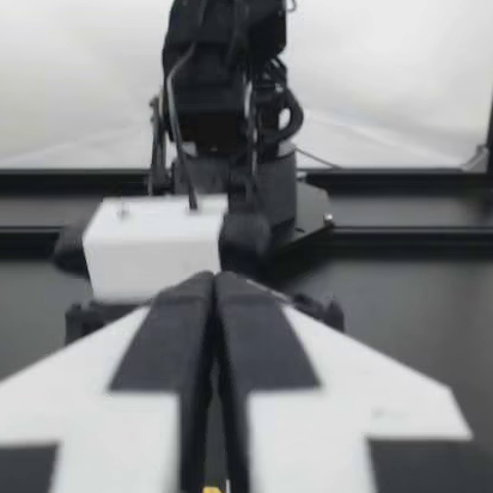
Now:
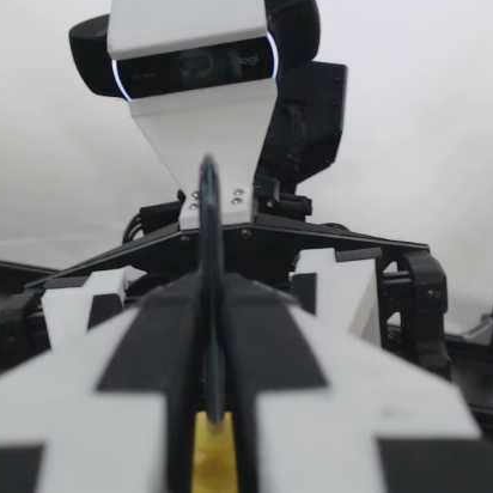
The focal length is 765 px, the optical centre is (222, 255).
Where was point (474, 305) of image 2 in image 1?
[469, 137]
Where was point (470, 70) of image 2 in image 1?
out of view
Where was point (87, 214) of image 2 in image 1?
[112, 113]
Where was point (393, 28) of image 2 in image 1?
out of view
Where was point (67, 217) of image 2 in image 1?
[94, 118]
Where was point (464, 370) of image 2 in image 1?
[464, 198]
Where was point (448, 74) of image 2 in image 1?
out of view
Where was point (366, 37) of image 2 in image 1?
out of view
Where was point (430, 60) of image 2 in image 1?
out of view
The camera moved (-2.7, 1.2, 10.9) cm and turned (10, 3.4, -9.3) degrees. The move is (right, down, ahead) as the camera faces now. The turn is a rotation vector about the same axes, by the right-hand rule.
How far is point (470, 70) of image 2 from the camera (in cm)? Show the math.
In image 1: out of view, so can't triangulate
Depth ≈ 78.0 cm
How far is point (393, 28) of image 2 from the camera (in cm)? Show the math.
In image 1: out of view, so can't triangulate
Depth ≈ 78.1 cm
